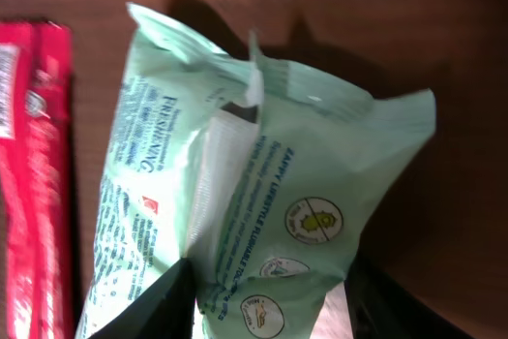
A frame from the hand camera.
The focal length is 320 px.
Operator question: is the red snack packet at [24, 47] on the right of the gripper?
No.

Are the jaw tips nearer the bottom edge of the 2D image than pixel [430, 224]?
Yes.

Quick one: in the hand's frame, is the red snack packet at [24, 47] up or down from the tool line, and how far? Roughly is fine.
Up 6 centimeters.

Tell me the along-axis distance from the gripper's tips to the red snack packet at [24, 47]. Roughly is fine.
4 centimeters.

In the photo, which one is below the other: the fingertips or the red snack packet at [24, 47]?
The fingertips.

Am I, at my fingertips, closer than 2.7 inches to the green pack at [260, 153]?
Yes.

